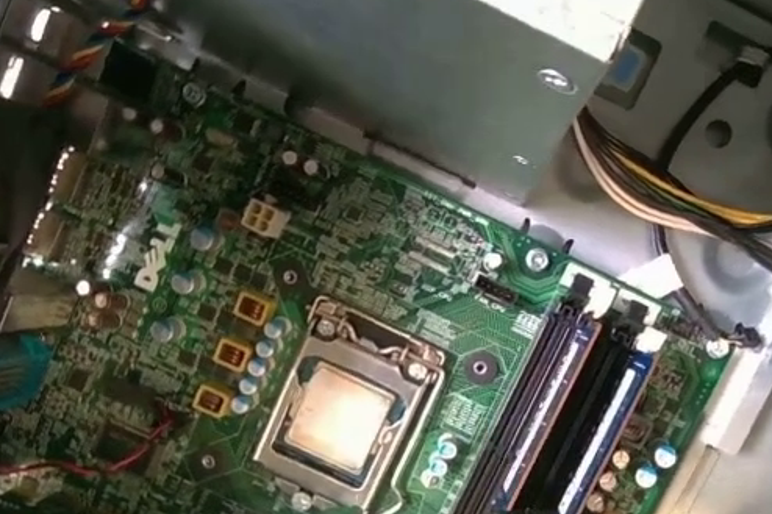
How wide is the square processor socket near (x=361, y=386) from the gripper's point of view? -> 5.1 centimeters
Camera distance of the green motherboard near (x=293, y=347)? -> 22.0 centimeters
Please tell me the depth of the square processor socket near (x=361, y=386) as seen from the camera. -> 21.9 centimeters
